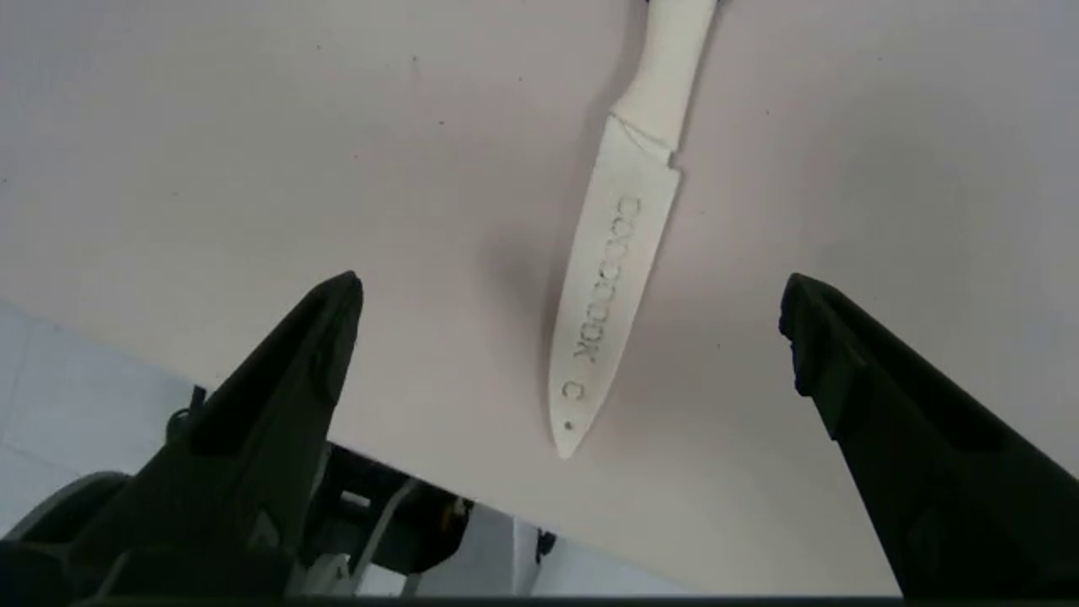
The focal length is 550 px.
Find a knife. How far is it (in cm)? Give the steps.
Position in the image: (634, 177)
Endpoints: (582, 213), (662, 235)
Size in pixels = √((662 − 582)² + (235 − 213)²) = 83 px
True size ≈ 2.7 cm
Distance = focal length × true size / size in pixels = 550 × 2.7 / 83 = 17.9 cm
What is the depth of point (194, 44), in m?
0.169
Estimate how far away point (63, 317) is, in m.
0.188
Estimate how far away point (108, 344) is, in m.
0.189
